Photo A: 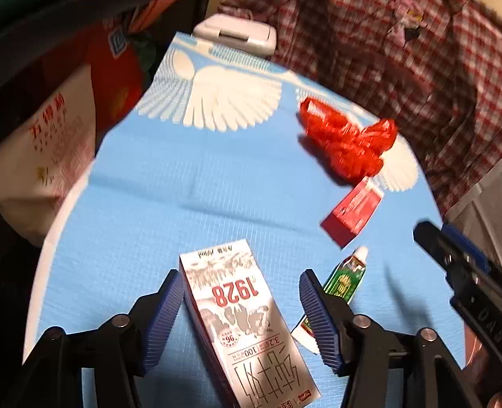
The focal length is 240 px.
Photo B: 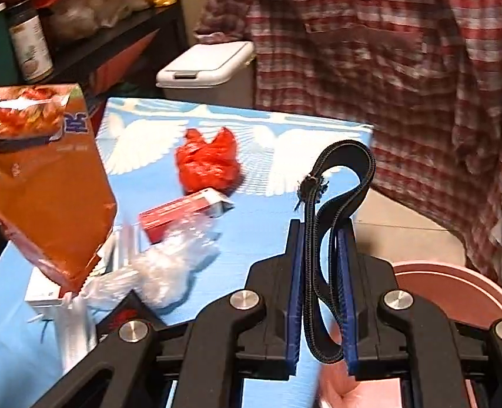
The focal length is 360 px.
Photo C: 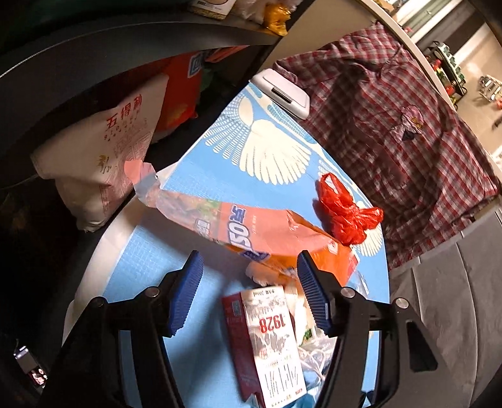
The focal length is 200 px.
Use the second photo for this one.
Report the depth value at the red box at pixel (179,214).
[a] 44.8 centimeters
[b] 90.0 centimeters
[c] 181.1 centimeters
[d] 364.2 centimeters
[a]
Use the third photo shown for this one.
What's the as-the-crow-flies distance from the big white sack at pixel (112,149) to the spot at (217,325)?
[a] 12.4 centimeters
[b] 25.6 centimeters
[b]
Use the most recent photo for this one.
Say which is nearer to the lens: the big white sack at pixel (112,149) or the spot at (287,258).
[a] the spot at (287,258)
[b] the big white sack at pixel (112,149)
[a]
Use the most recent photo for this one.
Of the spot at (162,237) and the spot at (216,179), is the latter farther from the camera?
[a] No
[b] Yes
[b]
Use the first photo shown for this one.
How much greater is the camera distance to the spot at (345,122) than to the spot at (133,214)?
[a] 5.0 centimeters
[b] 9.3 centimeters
[b]
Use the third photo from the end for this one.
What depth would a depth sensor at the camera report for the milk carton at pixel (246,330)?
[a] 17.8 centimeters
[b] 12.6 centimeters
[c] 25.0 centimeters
[b]
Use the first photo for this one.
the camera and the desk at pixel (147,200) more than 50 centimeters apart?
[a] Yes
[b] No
[b]
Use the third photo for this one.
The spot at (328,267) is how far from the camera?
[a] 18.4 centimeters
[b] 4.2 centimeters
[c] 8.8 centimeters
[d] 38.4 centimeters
[a]
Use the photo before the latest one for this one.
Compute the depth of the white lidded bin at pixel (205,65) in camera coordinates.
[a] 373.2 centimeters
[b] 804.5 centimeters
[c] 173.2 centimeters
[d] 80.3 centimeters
[d]
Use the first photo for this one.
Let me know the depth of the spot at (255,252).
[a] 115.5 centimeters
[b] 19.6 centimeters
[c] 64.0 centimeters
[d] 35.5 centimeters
[b]
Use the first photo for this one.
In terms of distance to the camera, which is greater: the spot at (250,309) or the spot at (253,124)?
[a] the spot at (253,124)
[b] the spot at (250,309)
[a]
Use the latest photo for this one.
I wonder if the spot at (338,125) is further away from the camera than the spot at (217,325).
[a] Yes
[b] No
[a]
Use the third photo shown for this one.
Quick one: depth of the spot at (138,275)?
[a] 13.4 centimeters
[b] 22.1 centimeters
[a]
